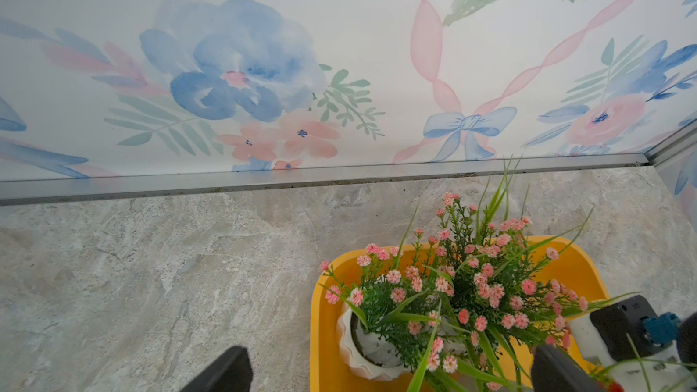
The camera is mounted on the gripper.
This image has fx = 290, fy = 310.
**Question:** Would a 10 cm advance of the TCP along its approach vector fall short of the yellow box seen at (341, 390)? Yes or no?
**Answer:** Yes.

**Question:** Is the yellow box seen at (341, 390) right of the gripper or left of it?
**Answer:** Left.

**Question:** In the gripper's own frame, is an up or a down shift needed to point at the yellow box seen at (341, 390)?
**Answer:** Down.

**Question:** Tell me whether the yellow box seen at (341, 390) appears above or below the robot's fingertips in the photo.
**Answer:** Below.

